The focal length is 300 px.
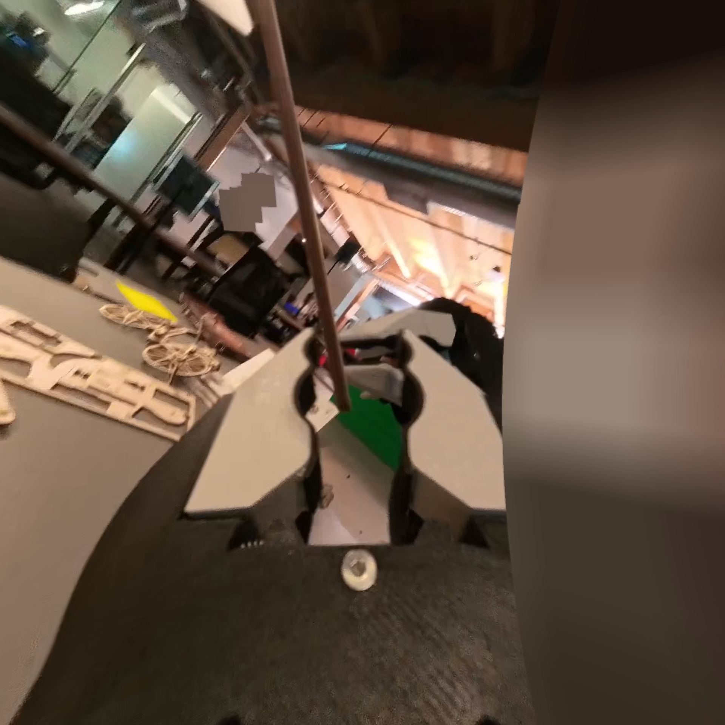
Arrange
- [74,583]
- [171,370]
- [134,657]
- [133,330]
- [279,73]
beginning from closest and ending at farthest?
[134,657] → [279,73] → [74,583] → [171,370] → [133,330]

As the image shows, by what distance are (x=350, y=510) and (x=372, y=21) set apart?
12.428 ft

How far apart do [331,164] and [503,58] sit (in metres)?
2.286

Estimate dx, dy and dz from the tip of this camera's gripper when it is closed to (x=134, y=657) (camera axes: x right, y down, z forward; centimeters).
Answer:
(-3.1, 5.5, -11.1)

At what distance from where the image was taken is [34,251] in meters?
0.411

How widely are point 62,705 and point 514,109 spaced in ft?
10.927

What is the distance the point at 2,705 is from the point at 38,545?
0.057m

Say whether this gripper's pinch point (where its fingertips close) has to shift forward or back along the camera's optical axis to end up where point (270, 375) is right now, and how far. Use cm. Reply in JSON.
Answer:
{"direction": "back", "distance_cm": 5.1}

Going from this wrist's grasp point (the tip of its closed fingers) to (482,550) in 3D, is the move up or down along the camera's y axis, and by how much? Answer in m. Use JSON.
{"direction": "down", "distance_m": 0.048}

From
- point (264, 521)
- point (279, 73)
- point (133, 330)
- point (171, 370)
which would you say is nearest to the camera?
point (264, 521)

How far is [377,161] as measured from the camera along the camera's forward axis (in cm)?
338.6

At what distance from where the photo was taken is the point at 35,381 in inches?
8.24

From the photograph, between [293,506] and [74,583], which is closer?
[293,506]

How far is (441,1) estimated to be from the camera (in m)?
2.338

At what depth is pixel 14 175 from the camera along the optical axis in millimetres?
1914

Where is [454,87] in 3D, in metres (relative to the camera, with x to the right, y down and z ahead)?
(0.807, -2.420, 2.680)

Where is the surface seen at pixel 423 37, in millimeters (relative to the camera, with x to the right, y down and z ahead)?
(538, -2881, 2701)

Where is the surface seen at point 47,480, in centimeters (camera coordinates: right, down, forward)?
(-16.6, 6.2, 16.0)

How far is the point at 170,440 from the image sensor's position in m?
0.255

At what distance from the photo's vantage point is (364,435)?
0.691 meters

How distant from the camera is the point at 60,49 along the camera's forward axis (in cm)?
396.9

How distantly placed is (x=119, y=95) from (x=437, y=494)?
7011mm

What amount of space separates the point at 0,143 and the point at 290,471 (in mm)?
3214

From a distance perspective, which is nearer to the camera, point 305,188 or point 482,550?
point 482,550

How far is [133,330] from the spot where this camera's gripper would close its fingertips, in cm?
38.2

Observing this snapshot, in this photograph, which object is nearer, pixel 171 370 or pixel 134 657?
pixel 134 657

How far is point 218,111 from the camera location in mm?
4978
